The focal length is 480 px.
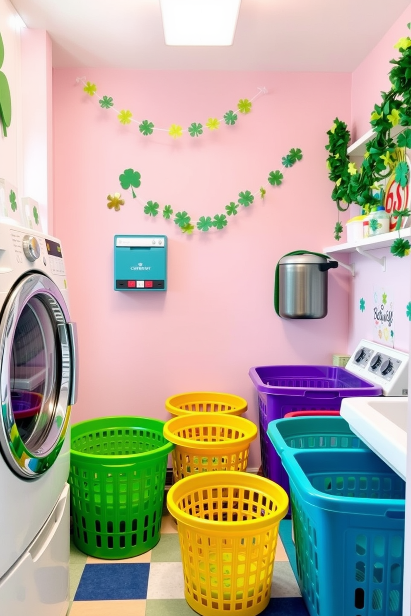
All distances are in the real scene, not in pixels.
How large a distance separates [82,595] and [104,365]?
1196 millimetres

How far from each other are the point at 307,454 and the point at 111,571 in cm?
98

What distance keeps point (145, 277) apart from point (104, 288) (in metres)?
0.26

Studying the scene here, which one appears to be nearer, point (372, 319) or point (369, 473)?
point (369, 473)

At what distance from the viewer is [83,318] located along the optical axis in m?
2.72

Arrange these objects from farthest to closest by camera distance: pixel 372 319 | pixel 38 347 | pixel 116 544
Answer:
pixel 372 319 > pixel 116 544 > pixel 38 347

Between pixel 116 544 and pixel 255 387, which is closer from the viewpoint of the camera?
pixel 116 544

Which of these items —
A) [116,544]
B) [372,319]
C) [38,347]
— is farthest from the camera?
[372,319]

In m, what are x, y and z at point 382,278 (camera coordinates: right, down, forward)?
(0.88, -0.15, 2.41)

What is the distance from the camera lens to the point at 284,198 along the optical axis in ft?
9.04

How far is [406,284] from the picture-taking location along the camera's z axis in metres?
2.16

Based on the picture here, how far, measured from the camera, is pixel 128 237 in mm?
2645

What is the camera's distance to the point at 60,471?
1.63 m

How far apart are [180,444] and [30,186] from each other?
4.77 feet

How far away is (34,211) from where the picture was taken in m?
2.01

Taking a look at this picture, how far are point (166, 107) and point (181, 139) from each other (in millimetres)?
194

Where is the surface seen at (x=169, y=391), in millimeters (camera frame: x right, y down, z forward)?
(-208, 477, 2777)

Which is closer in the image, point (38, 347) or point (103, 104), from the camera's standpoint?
point (38, 347)

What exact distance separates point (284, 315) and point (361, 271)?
49 cm

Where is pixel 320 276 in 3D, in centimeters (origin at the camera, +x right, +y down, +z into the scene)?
(61, -17, 258)

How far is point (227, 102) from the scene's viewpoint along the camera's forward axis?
2.71m

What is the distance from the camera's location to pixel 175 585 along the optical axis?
74.9 inches

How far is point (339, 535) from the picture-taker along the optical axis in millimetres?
1388
